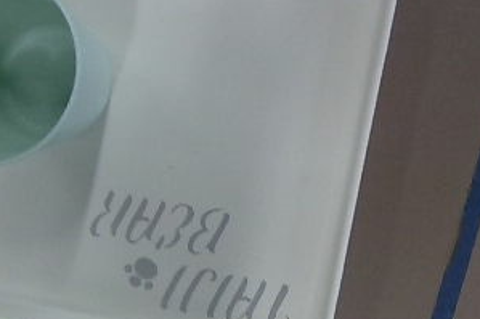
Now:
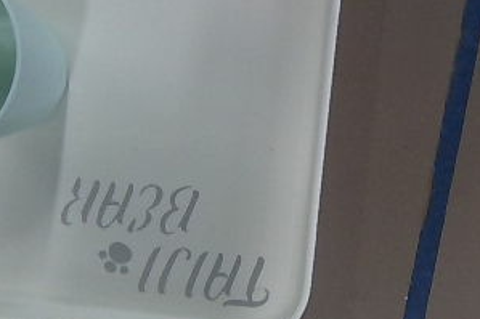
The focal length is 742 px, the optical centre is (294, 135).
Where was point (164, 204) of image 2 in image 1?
[194, 224]
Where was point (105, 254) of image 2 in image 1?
[130, 268]
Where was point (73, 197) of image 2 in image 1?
[104, 210]
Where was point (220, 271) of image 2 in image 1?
[244, 295]
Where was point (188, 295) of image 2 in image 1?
[209, 316]
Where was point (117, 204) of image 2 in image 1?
[148, 220]
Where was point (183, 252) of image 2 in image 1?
[209, 273]
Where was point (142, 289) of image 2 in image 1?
[164, 305]
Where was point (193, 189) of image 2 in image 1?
[224, 212]
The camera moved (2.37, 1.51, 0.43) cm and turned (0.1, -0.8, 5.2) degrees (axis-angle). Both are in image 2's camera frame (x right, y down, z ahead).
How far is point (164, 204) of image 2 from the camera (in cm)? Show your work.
In image 1: (194, 224)
Lens distortion: small
Without the rotation = (194, 224) rotated by (-0.1, 0.8, -5.2) degrees = (213, 233)
Disparity in x = 213 - 164 = 49 px
Pixels from centre = 213 - 294 = -81 px
Depth = (focal length × move right - pixels from centre × move ahead) / disparity = (742 × 2.37 - (-81) × 0.43) / 49 = (1758.54 - (-34.83)) / 49 = 1793.37 / 49 = 36.6 cm
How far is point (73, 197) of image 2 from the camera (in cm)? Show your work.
In image 1: (104, 210)
Lens distortion: small
Without the rotation = (104, 210) rotated by (-0.1, 0.8, -5.2) degrees = (123, 227)
Disparity in x = 123 - 73 = 50 px
Pixels from centre = 123 - 294 = -171 px
Depth = (focal length × move right - pixels from centre × move ahead) / disparity = (742 × 2.37 - (-171) × 0.43) / 50 = (1758.54 - (-73.53)) / 50 = 1832.07 / 50 = 36.6 cm
